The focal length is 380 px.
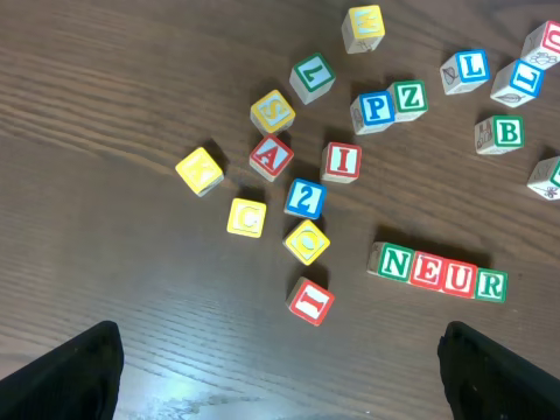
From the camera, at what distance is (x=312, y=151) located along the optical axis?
0.37 m

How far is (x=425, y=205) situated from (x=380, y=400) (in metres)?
0.19

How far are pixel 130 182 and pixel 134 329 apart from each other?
0.13 meters

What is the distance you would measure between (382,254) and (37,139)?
330 mm

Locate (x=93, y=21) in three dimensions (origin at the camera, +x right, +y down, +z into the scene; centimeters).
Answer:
(-17.8, -18.0, 35.8)

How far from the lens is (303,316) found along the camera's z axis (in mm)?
325

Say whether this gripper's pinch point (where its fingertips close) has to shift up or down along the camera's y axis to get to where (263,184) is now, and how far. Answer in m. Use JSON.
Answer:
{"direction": "up", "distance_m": 0.057}

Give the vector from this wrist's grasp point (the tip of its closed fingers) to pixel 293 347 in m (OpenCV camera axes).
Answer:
(0.014, 0.093, 0.256)

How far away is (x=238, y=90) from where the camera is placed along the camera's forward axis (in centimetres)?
36.5

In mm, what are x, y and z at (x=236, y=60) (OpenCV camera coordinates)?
(-43, -146, 367)

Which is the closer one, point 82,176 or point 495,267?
point 82,176

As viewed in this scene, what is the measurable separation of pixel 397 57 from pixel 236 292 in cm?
28.2

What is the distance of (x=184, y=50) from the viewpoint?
36.3 centimetres

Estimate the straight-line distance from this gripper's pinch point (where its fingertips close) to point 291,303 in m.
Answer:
0.23

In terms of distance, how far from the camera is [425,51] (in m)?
0.39

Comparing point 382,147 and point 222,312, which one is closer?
point 222,312

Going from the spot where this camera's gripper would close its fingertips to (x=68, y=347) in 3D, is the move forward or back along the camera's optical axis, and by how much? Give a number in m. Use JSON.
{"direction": "back", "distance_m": 0.017}

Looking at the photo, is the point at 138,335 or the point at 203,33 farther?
the point at 203,33

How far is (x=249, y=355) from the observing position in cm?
34.7

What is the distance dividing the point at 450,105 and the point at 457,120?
17mm

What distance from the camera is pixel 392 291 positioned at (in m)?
0.36

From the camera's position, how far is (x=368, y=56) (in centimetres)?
38.0

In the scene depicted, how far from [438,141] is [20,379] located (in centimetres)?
38.7

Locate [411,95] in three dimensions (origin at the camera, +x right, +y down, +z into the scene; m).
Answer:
(0.121, -0.106, 0.349)

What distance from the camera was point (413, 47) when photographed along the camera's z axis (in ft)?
1.26
